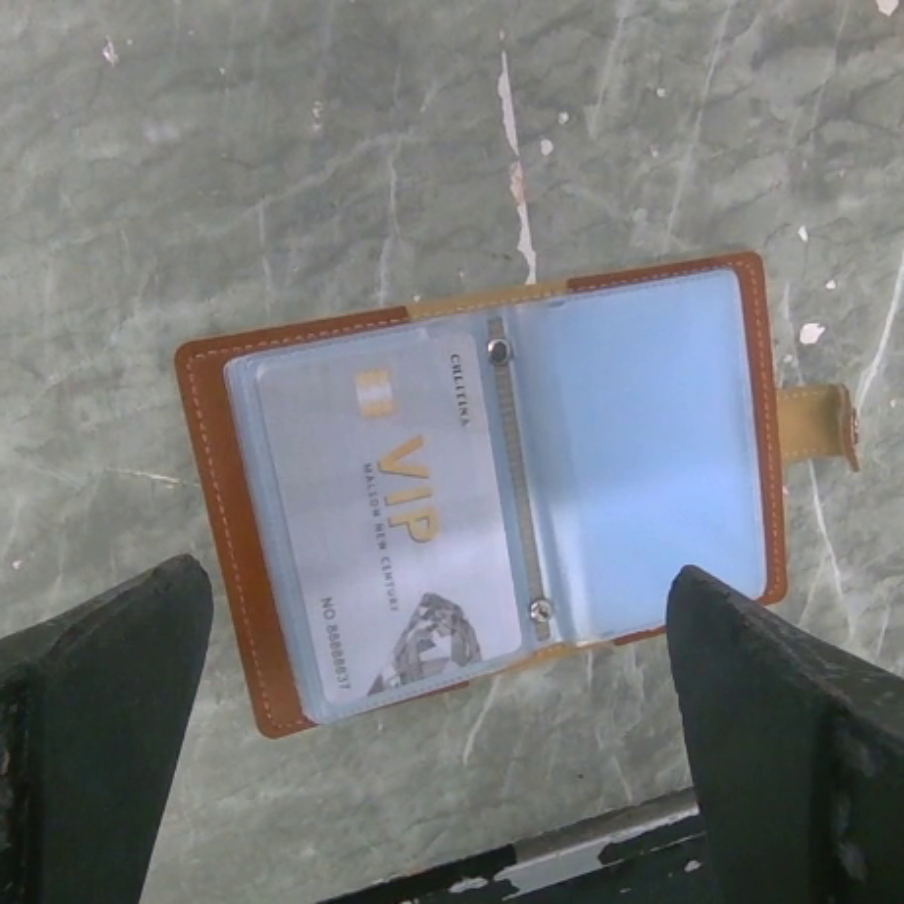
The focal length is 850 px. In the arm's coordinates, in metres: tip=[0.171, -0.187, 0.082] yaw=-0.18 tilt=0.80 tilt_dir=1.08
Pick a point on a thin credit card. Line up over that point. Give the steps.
Thin credit card: pixel (377, 420)
Where the gripper would land: (368, 512)
Offset right in the image ≈ 0.003 m
Offset up in the image ≈ 0.023 m
Image right, in the arm's axes = (cos(yaw), sin(yaw)) = (cos(-0.18), sin(-0.18)) = (0.984, -0.179)
Image up, in the arm's axes = (-sin(yaw), cos(yaw)) = (0.179, 0.984)
Move = offset right × image right + offset up × image up = 0.003 × (0.984, -0.179) + 0.023 × (0.179, 0.984) = (0.007, 0.022) m
New position = tip + move = (0.171, -0.187) + (0.007, 0.022) = (0.178, -0.165) m
Length of the move = √(0.007² + 0.022²) = 0.023 m
Lined up before the move (within 0.02 m)? 0.023 ≥ 0.02, so no
